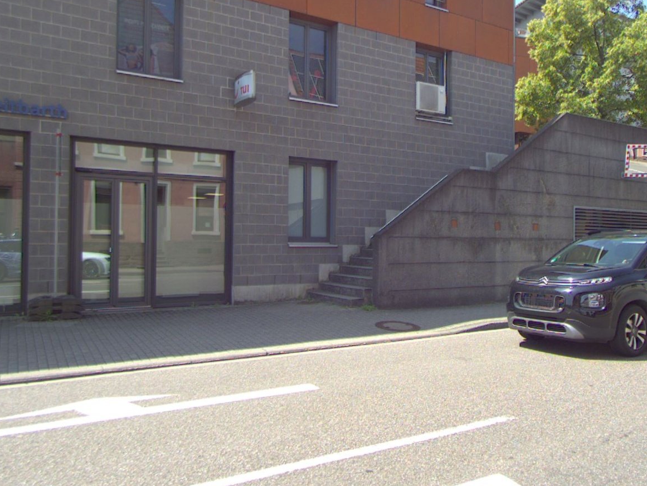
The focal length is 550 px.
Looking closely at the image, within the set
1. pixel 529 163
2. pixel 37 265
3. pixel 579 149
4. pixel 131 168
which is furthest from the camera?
pixel 579 149

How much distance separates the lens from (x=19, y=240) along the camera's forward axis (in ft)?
30.7

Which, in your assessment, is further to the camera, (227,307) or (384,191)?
(384,191)

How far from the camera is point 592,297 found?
7.24 meters

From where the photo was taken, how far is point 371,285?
1046 cm

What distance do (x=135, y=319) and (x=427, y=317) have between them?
189 inches

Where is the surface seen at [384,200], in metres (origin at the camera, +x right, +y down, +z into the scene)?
(1.44, -0.97, 12.87)

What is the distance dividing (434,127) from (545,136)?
2.62 meters

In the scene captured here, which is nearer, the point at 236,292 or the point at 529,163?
the point at 236,292

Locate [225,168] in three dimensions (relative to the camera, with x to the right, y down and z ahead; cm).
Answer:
(-197, -146, 1112)

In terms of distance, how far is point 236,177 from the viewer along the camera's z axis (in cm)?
1099

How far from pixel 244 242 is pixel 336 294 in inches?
84.4

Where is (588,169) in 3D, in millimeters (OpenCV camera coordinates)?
(6618, -1774, 13515)

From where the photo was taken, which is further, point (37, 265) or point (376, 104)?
point (376, 104)

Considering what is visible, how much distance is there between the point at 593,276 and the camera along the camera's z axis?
731 centimetres

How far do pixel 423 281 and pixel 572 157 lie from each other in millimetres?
5447

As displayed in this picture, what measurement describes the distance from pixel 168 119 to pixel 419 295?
19.2 feet

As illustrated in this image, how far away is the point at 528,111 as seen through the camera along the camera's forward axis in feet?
66.6

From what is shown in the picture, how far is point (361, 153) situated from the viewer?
12.6m

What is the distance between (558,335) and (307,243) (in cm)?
561

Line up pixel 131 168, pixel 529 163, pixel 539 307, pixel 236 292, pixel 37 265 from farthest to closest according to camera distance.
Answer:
pixel 529 163
pixel 236 292
pixel 131 168
pixel 37 265
pixel 539 307

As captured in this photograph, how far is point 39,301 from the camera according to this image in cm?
892

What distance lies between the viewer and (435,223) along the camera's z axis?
36.2ft
